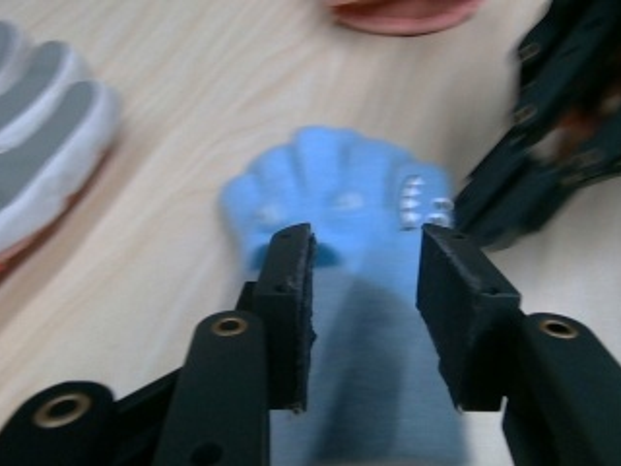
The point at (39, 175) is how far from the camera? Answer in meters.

0.162

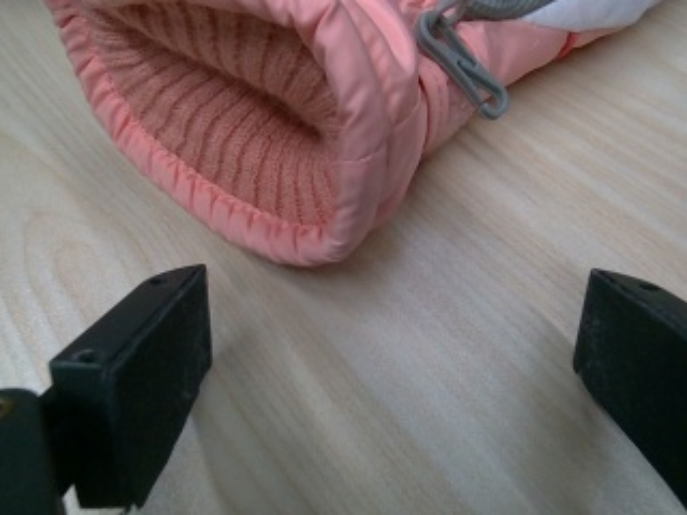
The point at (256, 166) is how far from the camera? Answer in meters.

0.110

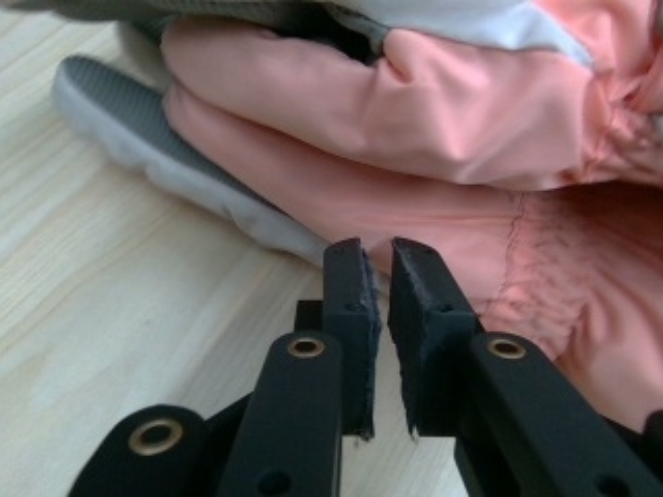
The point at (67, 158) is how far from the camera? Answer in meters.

0.156

